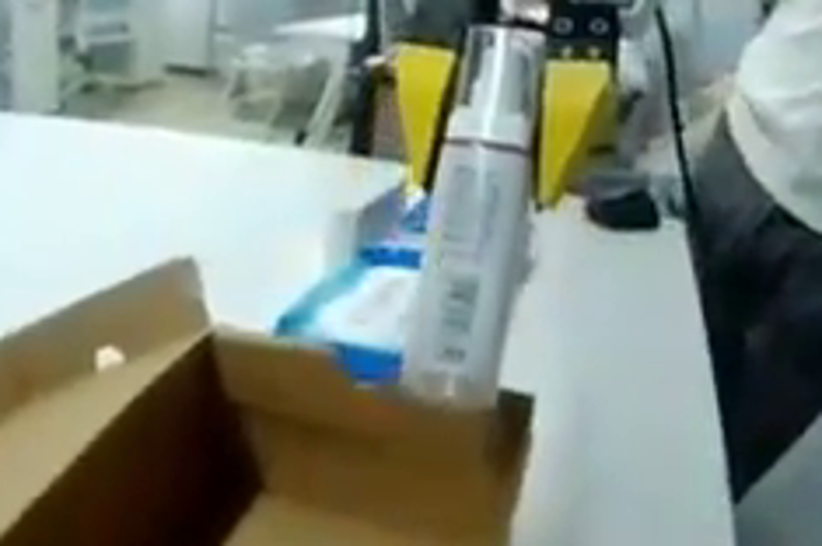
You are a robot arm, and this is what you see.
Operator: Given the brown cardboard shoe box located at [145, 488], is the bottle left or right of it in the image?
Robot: right
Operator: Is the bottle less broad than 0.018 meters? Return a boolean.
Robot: False
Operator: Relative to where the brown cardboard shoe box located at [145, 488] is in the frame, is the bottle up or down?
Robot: up
